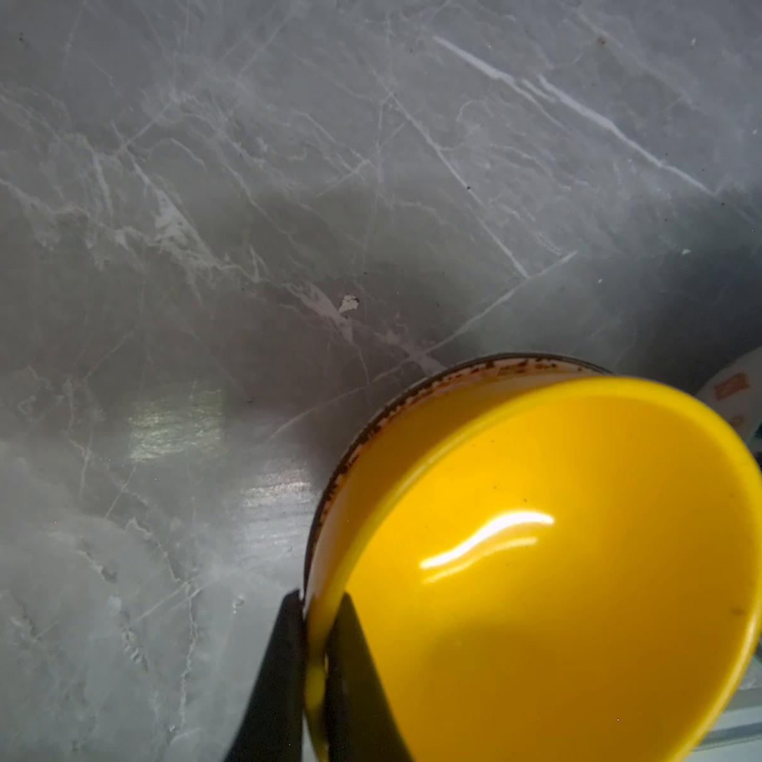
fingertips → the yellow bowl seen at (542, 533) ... 84 millimeters
